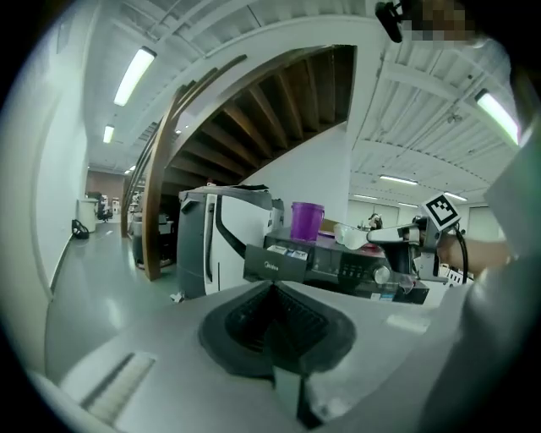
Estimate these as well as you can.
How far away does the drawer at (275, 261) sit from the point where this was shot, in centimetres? Roughly 37 cm.
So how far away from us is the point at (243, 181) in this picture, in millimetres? That's 2141 mm.
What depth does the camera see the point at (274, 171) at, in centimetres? That's 197 cm.
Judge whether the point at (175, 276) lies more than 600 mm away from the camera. yes
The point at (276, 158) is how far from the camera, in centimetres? Depth: 195 cm.
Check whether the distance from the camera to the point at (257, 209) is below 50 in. yes
